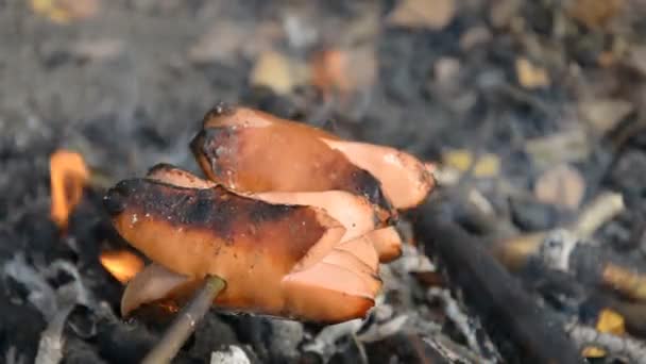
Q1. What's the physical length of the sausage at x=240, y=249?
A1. 8.5 centimeters

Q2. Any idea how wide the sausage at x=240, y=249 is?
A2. 3.4 centimeters

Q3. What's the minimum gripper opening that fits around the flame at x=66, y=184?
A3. 1.3 centimeters

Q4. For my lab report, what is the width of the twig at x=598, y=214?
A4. 1.0 centimeters

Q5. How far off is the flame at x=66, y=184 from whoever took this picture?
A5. 49.7 centimeters

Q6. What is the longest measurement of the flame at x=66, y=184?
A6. 3.0 centimeters

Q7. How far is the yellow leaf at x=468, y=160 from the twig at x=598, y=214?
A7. 6.9 centimeters

